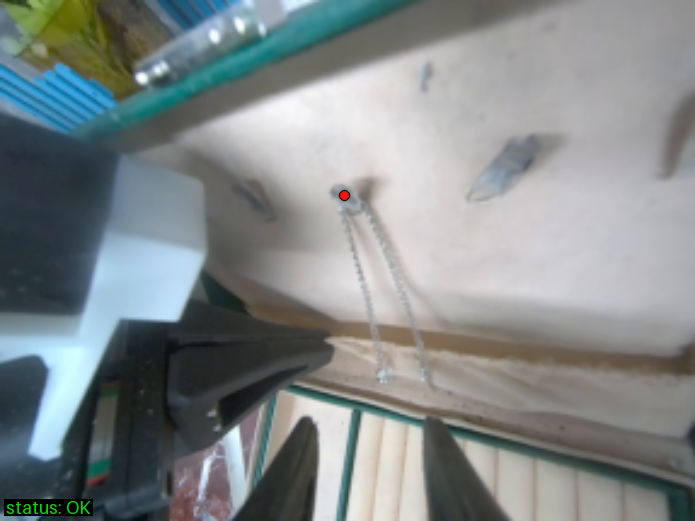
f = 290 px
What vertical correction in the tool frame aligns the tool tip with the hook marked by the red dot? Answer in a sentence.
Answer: It's 6.4cm up.
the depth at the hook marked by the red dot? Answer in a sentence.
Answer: It's roughly 9.1cm from the lens.
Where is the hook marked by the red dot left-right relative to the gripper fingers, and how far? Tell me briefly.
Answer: 0.8cm left, approximately.
